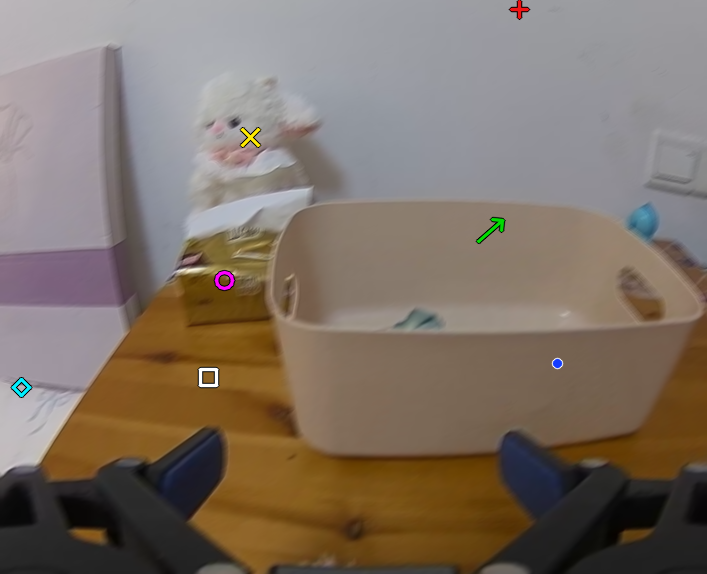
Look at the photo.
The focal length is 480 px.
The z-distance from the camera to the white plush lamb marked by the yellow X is 553 mm.
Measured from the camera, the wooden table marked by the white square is 407 mm away.
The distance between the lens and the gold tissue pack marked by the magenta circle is 455 mm.
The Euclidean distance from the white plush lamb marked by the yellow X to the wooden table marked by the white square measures 297 mm.
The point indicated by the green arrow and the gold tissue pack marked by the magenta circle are 271 mm apart.
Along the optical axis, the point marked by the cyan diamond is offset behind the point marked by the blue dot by 478 mm.
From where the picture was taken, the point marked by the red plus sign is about 546 mm away.
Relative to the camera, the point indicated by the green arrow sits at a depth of 439 mm.
